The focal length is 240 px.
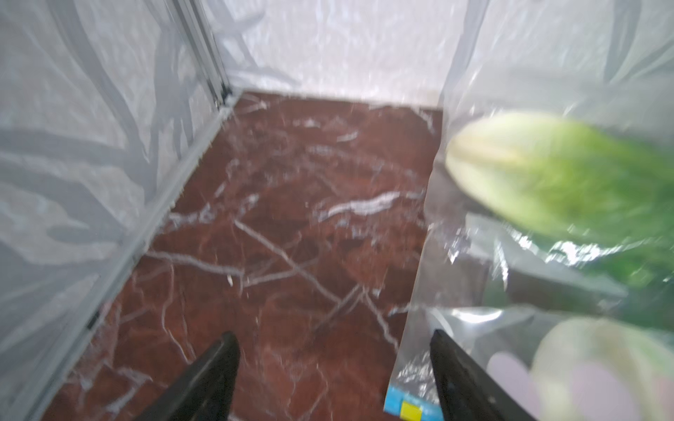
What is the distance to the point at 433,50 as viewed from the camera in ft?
1.119

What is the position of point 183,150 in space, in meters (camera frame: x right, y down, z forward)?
(-0.243, -0.088, 0.377)

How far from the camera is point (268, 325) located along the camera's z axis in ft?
0.667

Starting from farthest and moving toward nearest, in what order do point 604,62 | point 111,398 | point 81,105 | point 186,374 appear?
point 604,62 > point 81,105 > point 111,398 > point 186,374

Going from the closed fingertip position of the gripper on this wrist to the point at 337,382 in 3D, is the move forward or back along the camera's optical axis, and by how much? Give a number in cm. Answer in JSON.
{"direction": "forward", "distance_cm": 8.7}

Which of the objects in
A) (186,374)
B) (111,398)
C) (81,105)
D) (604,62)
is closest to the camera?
(186,374)

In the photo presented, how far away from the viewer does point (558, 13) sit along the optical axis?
0.292 meters

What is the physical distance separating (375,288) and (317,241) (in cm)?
7.2

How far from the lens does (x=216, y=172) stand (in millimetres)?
296

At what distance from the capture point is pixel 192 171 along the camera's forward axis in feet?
0.972

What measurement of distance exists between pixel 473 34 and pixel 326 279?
359 mm

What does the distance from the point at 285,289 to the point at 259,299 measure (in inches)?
0.93

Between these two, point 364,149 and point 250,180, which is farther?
point 364,149

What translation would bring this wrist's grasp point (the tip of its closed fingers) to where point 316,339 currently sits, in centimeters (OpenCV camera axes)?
(-1.6, 5.2, 10.2)

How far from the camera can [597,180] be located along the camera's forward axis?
180 millimetres

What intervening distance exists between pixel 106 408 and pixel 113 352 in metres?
0.037

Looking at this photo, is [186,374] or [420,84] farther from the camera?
[420,84]

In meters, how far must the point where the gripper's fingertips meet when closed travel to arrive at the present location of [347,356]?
0.114

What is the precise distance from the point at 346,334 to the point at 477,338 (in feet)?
0.358

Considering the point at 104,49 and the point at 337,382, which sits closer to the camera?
the point at 337,382

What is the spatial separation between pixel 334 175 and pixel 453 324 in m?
0.190

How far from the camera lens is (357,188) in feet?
0.927

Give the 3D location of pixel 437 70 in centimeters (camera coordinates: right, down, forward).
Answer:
(15.6, -19.9, 36.1)

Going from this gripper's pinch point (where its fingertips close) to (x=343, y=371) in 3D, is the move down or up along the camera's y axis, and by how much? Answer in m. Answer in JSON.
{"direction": "down", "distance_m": 0.069}

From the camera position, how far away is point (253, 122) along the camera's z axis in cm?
34.7

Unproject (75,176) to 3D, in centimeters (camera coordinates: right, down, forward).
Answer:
(-26.7, -3.2, 24.2)

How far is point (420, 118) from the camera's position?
13.92 inches
